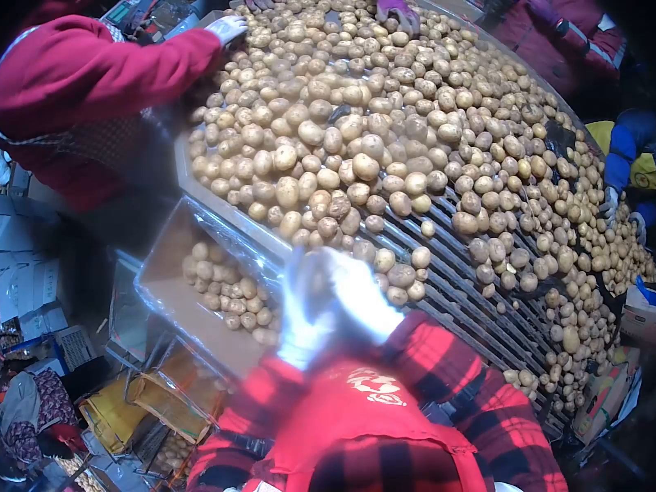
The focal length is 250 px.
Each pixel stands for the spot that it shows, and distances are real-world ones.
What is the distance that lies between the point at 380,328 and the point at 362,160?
29.2 centimetres

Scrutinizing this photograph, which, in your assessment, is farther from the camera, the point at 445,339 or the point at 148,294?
the point at 148,294

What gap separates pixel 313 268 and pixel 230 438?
29.5 cm

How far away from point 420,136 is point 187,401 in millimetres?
944

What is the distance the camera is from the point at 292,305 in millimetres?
341

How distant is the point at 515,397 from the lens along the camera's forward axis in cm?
21.5

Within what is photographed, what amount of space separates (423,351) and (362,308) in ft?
0.324

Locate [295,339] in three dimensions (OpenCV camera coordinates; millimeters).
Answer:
(-46, 132, 337)

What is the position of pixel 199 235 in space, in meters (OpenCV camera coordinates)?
(-0.369, -0.037, 0.667)

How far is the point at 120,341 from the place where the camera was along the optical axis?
23.16 inches

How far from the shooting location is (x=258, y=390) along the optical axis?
31.0 cm

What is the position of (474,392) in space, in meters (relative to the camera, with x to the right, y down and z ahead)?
(0.208, 0.196, 0.264)

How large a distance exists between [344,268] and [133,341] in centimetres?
82.6

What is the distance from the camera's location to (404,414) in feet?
0.666

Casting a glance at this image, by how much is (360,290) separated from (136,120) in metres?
0.647

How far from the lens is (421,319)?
0.315 metres

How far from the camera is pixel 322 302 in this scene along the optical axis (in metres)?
0.336

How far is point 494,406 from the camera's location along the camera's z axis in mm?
222

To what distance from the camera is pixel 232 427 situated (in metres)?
0.289
